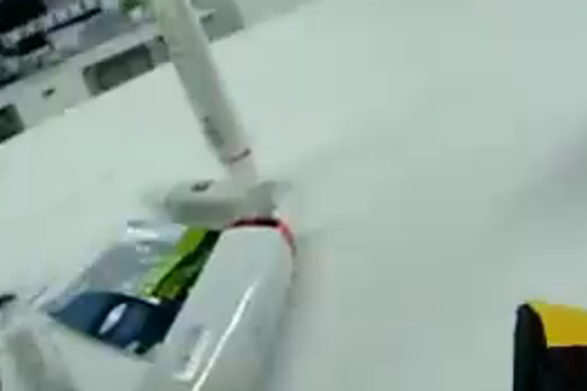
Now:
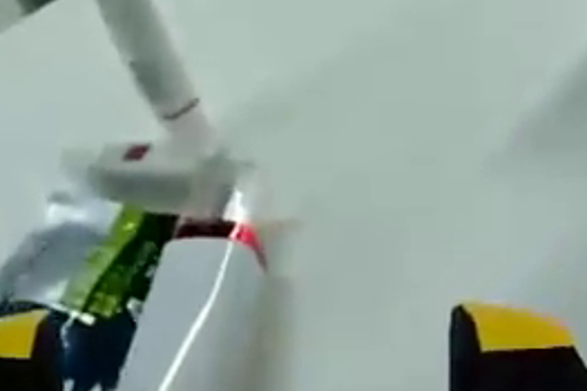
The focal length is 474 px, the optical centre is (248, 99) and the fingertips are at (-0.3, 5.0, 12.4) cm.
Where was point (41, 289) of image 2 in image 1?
[117, 283]
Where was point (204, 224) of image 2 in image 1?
[251, 219]
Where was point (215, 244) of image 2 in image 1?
[261, 233]
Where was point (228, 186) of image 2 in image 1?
[272, 206]
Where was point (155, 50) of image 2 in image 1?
[221, 108]
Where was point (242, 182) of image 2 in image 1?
[281, 199]
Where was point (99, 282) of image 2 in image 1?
[165, 277]
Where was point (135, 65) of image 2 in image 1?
[206, 119]
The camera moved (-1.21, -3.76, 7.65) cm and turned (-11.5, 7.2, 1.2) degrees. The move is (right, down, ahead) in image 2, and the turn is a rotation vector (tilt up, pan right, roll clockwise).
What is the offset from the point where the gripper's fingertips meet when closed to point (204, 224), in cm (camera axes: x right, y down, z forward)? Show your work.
Same point in image 1: (251, 219)
Lens distortion: small
Corrected for the turn = (251, 219) rotated by (11.5, -7.2, -1.2) degrees = (193, 122)
Disparity in y = 122 - 224 = -102 px
Pixels from centre = 122 - 99 = 23 px
Depth = (focal length × move down - pixels from centre × move ahead) / disparity = (474 × (-3.76) - 23 × 7.65) / (-102) = (-1782.24 - 175.95) / (-102) = -1958.19 / (-102) = 19.2 cm
Right of the camera = (x - centre x) × depth / focal length = (204 - 248) × 19.2 / 474 = -1.8 cm
Down from the camera = (y - centre y) × depth / focal length = (224 - 99) × 19.2 / 474 = 5.1 cm
Offset = (right, down, depth) - fingertips = (-1.8, 5.1, 19.2) - (-0.3, 5.0, 12.4) = (-1.5, 0.1, 6.8) cm
Between the fingers? no
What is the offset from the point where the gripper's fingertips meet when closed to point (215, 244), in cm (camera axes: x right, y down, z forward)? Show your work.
Same point in image 1: (261, 233)
Lens distortion: small
Corrected for the turn = (261, 233) rotated by (11.5, -7.2, -1.2) degrees = (203, 135)
Disparity in y = 135 - 244 = -109 px
Pixels from centre = 135 - 99 = 36 px
Depth = (focal length × move down - pixels from centre × move ahead) / disparity = (474 × (-3.76) - 36 × 7.65) / (-109) = (-1782.24 - 275.4) / (-109) = -2057.64 / (-109) = 18.9 cm
Right of the camera ≈ -1.4 cm
Down from the camera ≈ 6.0 cm
Offset = (right, down, depth) - fingertips = (-1.4, 6.0, 18.9) - (-0.3, 5.0, 12.4) = (-1.1, 1.0, 6.5) cm
Between the fingers? no
